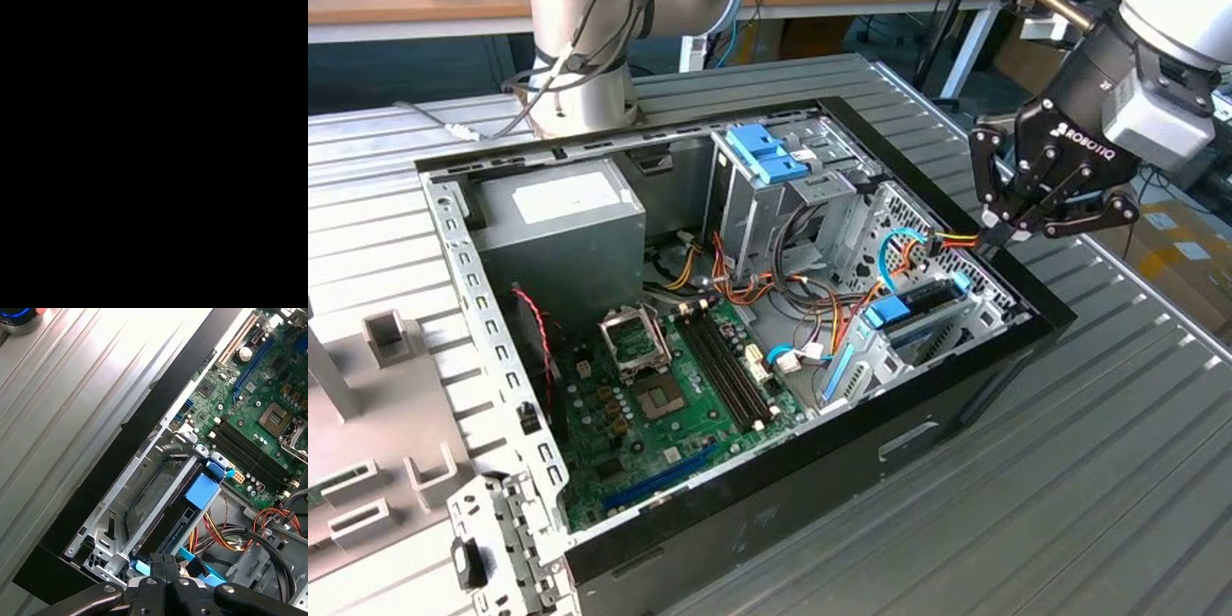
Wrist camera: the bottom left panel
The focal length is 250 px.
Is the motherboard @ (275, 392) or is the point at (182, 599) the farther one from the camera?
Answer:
the motherboard @ (275, 392)
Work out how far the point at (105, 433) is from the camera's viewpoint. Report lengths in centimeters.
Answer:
36.4 centimeters
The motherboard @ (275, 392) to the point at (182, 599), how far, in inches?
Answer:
14.3 inches
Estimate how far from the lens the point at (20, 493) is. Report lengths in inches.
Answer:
13.7 inches
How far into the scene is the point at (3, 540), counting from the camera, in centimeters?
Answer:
34.7 centimeters
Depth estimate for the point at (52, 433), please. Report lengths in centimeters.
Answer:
35.3 centimeters
